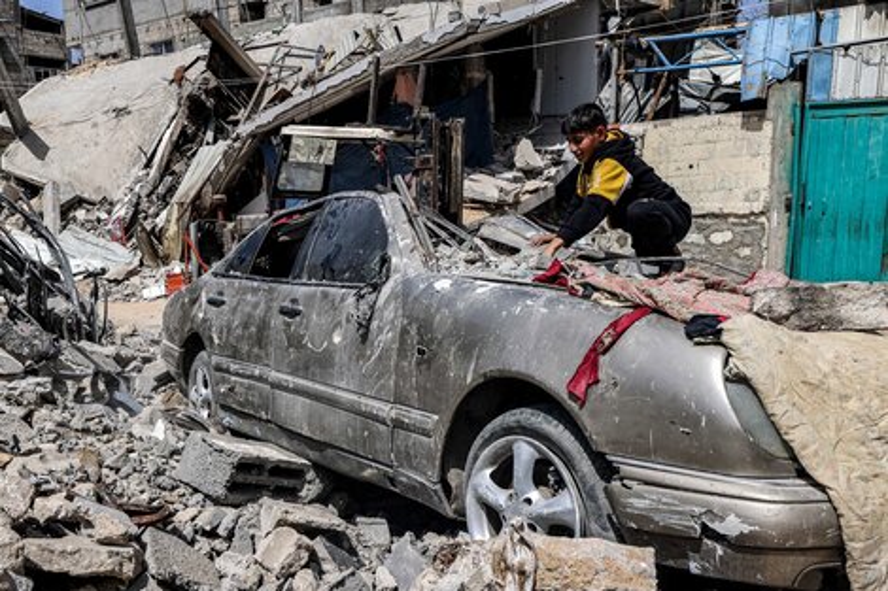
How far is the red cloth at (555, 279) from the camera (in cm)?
324.6
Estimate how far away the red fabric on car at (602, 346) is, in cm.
267.6
